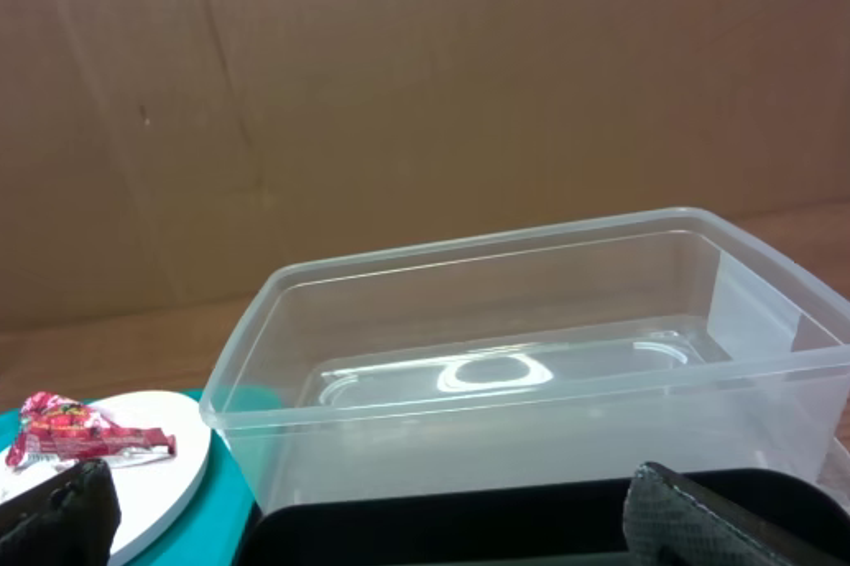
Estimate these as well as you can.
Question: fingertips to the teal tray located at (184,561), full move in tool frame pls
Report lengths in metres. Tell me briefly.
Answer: It's 0.109 m left, 0.202 m down and 0.146 m forward.

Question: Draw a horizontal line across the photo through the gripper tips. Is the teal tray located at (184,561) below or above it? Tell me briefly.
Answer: The teal tray located at (184,561) appears below the gripper tips in the photo.

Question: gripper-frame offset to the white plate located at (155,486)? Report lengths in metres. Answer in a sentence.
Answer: It's 0.147 m left, 0.198 m down and 0.202 m forward in the gripper's frame.

